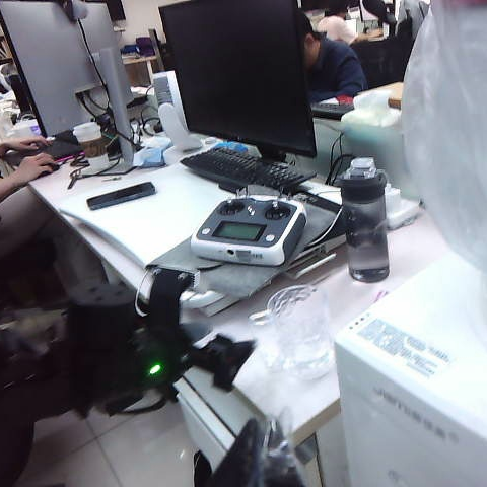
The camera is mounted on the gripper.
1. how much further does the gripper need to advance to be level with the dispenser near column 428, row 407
0.131 m.
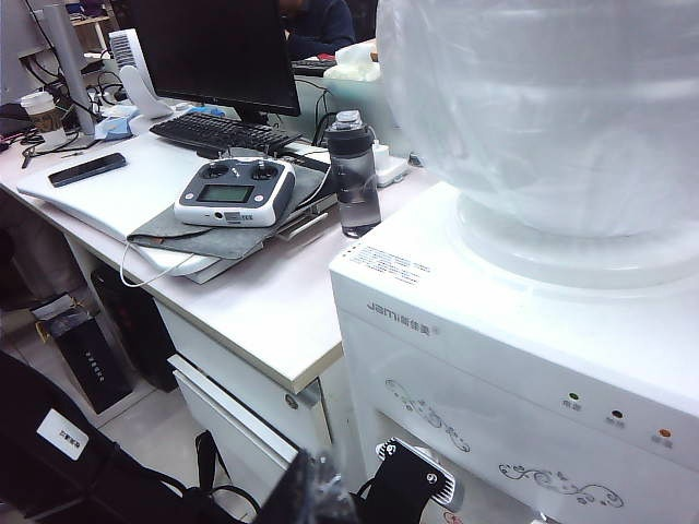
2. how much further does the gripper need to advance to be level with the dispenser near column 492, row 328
0.188 m.
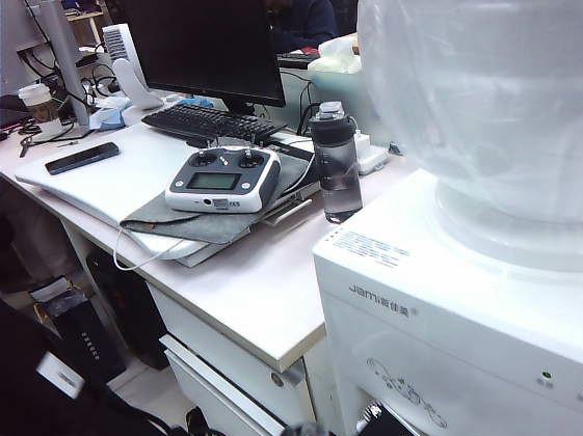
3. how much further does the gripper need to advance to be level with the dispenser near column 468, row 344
0.181 m.
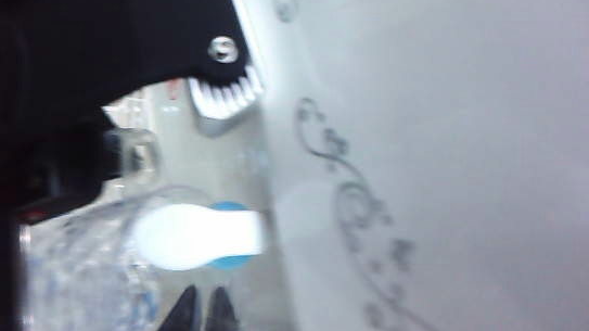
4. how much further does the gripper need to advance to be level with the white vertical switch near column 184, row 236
0.049 m.
